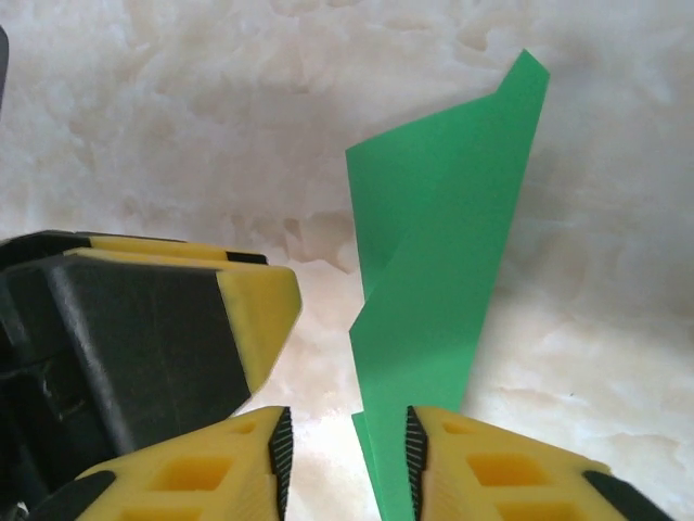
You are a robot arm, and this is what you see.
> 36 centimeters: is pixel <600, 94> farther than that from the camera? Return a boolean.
False
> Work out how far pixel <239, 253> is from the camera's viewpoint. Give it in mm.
Depth: 164 millimeters.
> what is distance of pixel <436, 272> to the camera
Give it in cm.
That's 16.5 centimeters.
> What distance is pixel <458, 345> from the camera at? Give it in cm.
It's roughly 16.6 centimeters from the lens.
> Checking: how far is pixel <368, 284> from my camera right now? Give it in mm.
Pixel <368, 284> sits about 194 millimeters away.
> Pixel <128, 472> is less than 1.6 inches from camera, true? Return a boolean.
False
